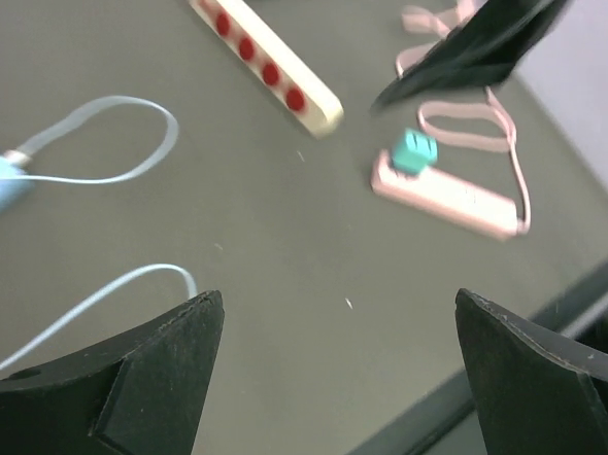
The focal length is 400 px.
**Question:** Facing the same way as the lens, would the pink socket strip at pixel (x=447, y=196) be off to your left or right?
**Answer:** right

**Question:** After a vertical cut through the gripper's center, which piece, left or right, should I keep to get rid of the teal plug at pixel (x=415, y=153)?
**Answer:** left

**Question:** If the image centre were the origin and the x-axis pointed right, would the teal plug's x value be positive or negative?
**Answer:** positive

